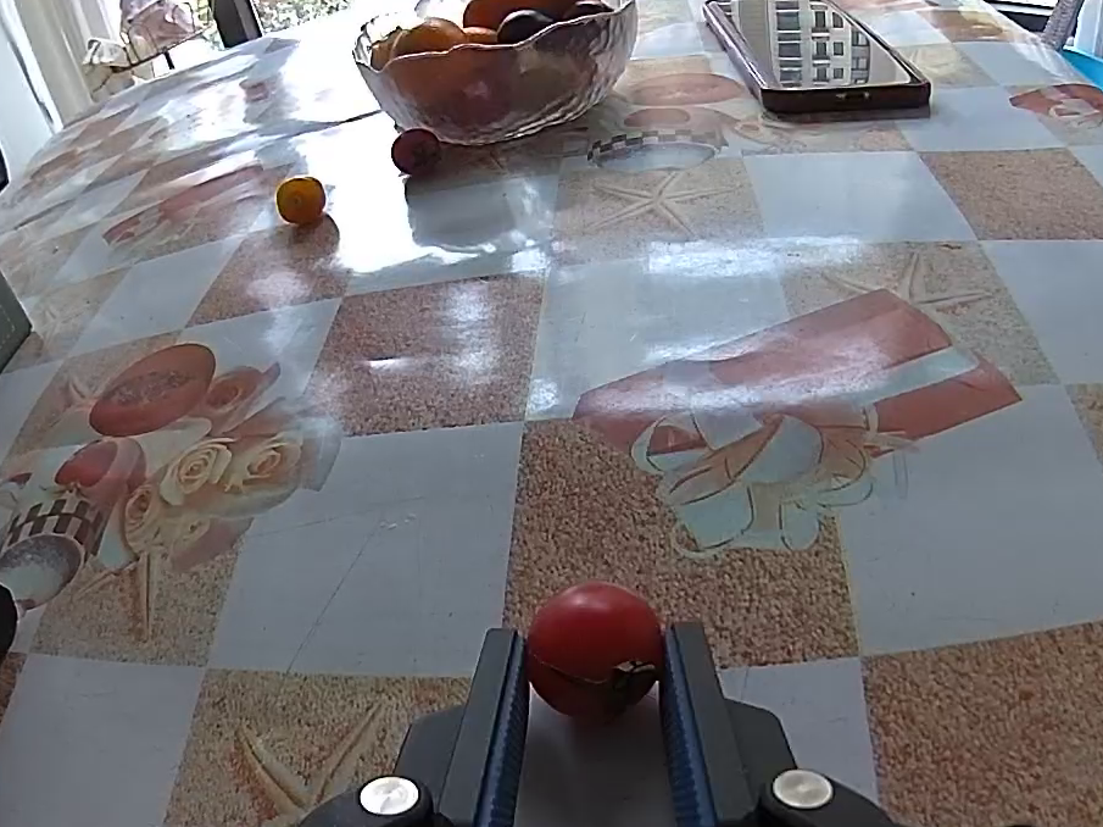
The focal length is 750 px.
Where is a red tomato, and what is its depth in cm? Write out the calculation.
Location: (595, 649)
Edges: (595, 581), (595, 721)
Span in the image = 721 − 581 = 140 px
Physical span ≈ 2.3 cm
Depth = focal length × physical span / span in the image = 750 × 2.3 / 140 = 12.3 cm
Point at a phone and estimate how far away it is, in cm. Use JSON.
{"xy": [813, 53], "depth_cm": 29.1}
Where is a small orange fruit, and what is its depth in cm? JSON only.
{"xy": [301, 199], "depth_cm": 26.0}
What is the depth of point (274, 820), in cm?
11.8
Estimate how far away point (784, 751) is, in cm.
8.7
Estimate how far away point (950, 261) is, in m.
0.192
